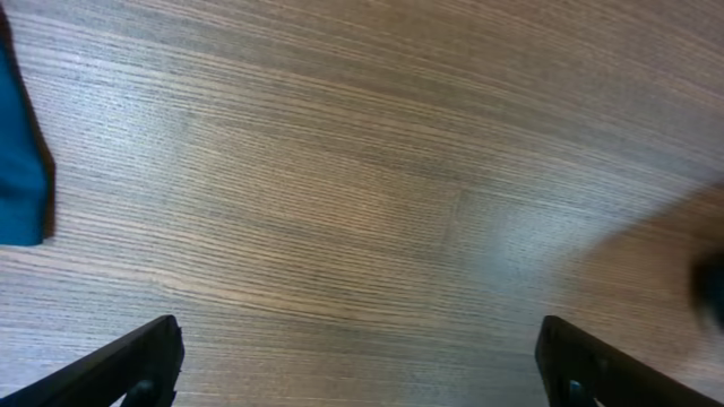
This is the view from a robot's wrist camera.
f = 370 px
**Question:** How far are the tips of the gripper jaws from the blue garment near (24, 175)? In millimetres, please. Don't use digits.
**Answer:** one hundred eighty-six millimetres

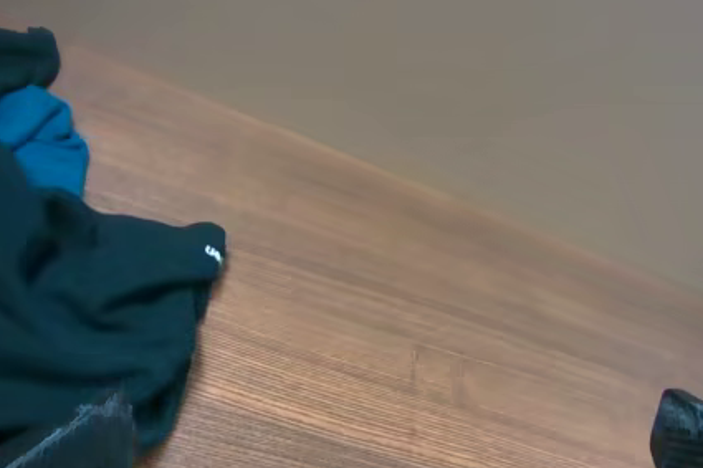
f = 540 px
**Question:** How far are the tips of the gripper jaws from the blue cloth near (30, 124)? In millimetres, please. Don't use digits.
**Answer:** four hundred nine millimetres

